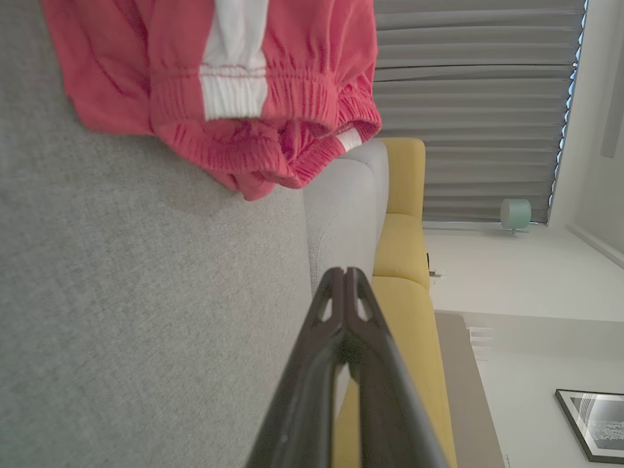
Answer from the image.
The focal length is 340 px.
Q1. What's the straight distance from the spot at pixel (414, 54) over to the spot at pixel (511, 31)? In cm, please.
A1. 88.1

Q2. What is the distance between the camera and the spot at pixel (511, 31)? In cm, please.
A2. 293.4

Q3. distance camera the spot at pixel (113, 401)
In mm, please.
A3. 141

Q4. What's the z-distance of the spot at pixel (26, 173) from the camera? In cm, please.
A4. 11.2

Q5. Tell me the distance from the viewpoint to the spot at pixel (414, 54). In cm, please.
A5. 318.8

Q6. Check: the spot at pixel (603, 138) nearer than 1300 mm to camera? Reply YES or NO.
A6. NO

